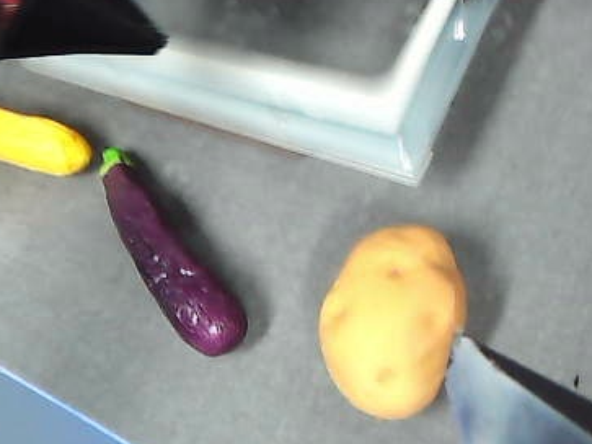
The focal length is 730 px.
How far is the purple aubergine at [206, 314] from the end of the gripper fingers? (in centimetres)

26.2 cm

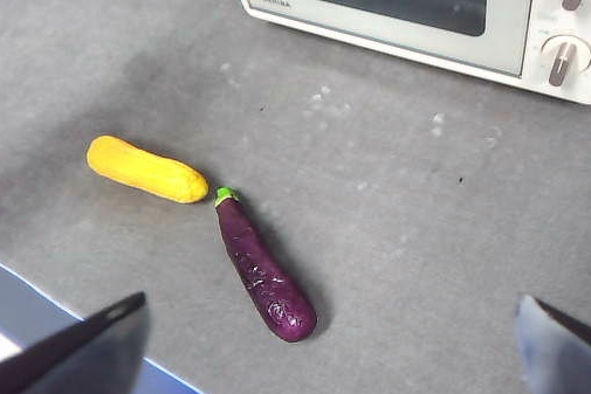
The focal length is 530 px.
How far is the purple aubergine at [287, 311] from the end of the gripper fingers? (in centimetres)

27.1 cm

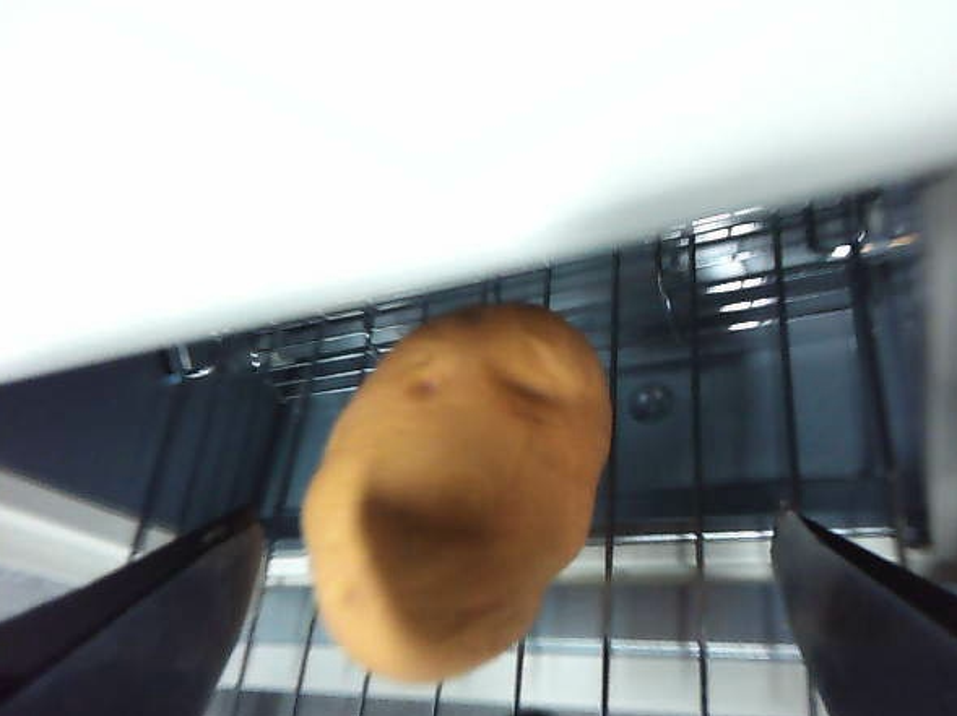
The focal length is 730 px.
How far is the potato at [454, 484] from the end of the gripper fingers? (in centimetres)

2.1 cm

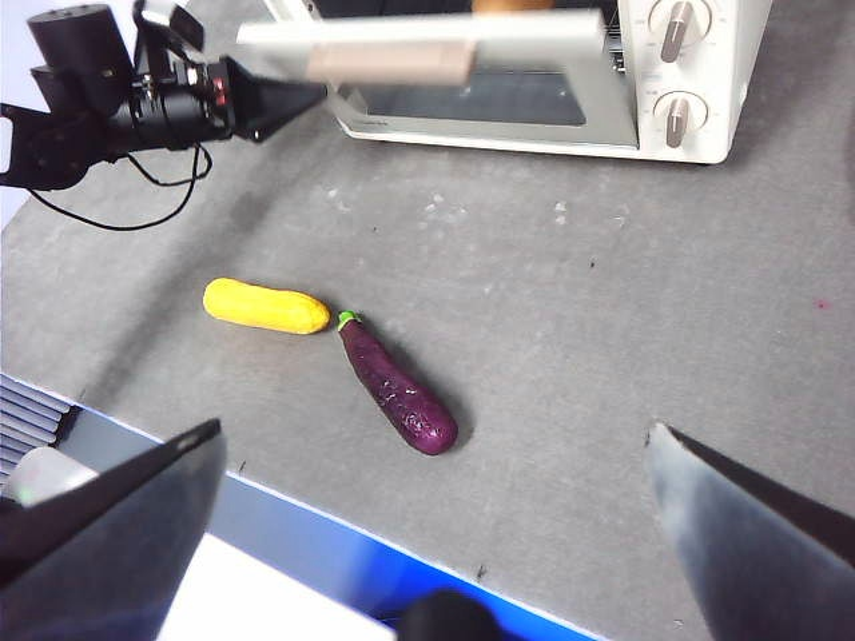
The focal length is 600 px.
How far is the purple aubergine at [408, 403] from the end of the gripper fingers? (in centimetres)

30.6 cm

